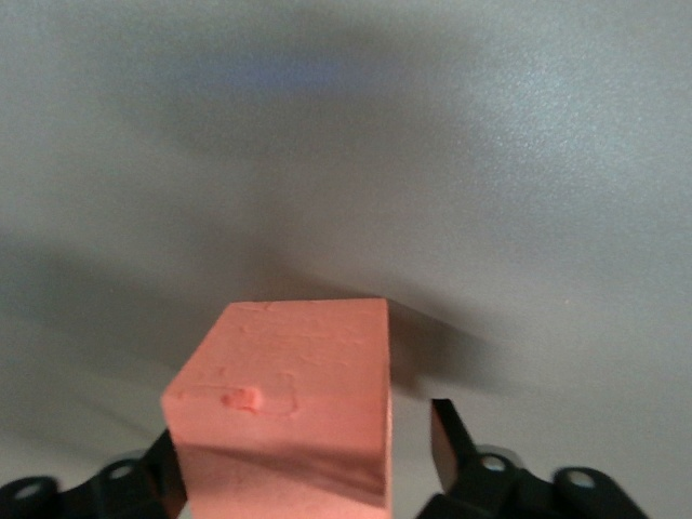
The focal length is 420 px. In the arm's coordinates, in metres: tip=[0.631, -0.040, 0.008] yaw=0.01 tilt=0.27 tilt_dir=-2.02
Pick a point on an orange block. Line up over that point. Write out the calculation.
Orange block: pixel (277, 410)
Spot straight below the gripper: (324, 398)
Error right in the image ≈ -0.001 m
Error up in the image ≈ 0.043 m (measured parallel to the ground, though from here the point appears below the landing spot)
Image right, in the arm's axes = (cos(yaw), sin(yaw)) = (cos(0.01), sin(0.01)) = (1.000, 0.010)
Image up, in the arm's axes = (-sin(yaw), cos(yaw)) = (-0.010, 1.000)
Move = error right · image right + error up · image up = -0.001 · (1.000, 0.010) + 0.043 · (-0.010, 1.000) = (-0.001, 0.043) m
Target = tip + move = (0.631, -0.040) + (-0.001, 0.043) = (0.630, 0.003) m
Length of the move = √((-0.001)² + 0.043²) = 0.043 m
Already lined up (within 0.02 m)? 0.043 ≥ 0.02, so no
